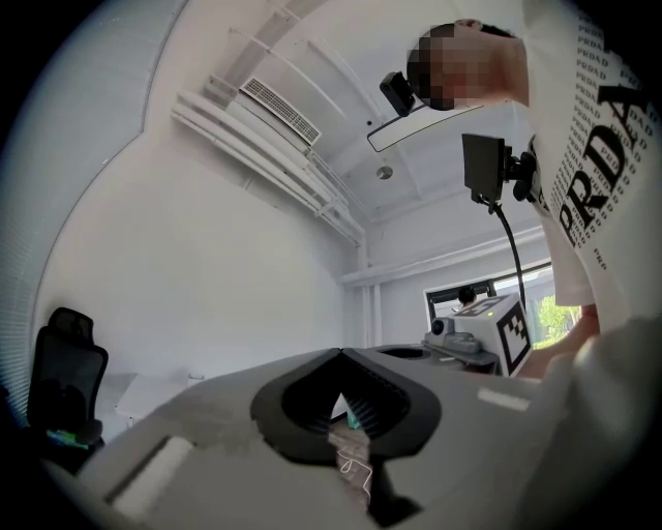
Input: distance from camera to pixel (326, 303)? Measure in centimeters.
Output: approximately 229.6cm
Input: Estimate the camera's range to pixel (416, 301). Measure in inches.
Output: approximately 85.7in
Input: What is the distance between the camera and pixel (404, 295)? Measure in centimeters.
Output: approximately 229.3cm
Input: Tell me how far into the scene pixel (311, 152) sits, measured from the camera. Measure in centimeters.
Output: approximately 178.0cm
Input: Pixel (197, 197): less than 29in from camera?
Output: no
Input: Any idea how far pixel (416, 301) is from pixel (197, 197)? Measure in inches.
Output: approximately 121.7in
